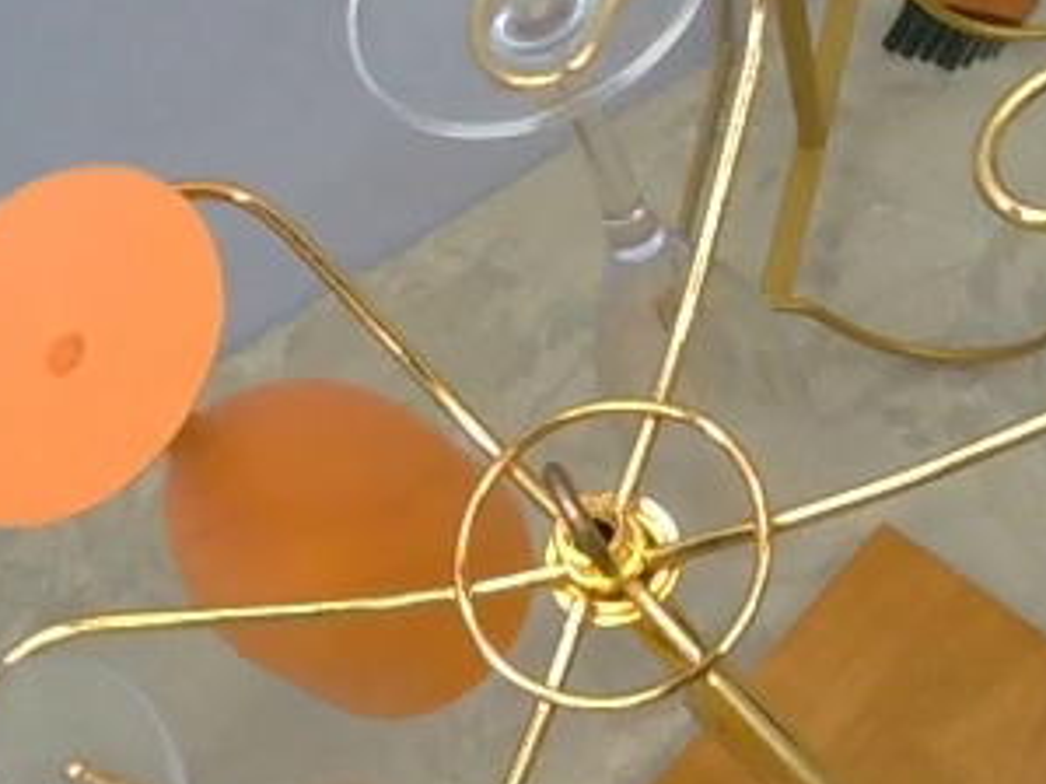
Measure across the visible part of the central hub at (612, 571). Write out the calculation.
Actual span ≈ 2.3 cm
Endpoints: (612, 495), (612, 624)
Apparent span = 624 − 495 = 129 px
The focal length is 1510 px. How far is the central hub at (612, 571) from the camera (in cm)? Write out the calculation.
Depth = focal length × actual span / apparent span = 1510 × 2.3 / 129 = 26.9 cm
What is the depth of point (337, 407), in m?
0.370
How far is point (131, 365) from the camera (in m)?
0.287
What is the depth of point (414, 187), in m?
0.673
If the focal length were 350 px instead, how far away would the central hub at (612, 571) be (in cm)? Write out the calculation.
Depth = focal length × actual span / apparent span = 350 × 2.3 / 129 = 6.2 cm
